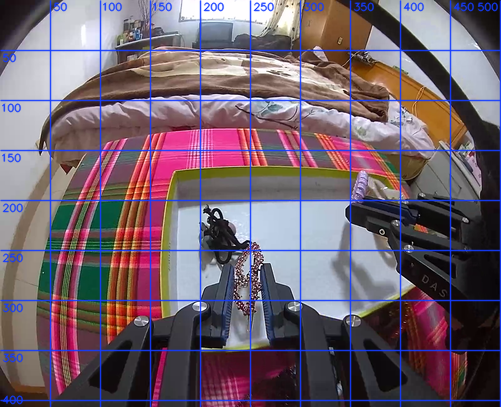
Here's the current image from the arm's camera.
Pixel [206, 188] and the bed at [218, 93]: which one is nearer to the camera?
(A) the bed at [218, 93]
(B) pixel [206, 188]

B

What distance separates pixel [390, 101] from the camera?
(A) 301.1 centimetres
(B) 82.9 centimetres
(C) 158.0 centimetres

B

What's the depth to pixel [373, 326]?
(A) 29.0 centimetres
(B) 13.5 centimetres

B

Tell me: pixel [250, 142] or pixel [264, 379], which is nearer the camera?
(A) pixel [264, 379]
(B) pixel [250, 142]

A

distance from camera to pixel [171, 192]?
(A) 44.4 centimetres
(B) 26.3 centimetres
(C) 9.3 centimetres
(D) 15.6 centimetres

D

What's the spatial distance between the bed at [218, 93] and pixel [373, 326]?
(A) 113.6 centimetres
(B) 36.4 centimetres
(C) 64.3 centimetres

C

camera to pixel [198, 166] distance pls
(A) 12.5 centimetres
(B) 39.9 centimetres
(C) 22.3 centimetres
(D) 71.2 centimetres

C

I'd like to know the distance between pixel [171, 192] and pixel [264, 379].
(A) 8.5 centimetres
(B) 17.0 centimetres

B

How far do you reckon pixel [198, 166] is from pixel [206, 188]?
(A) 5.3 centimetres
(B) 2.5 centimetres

A

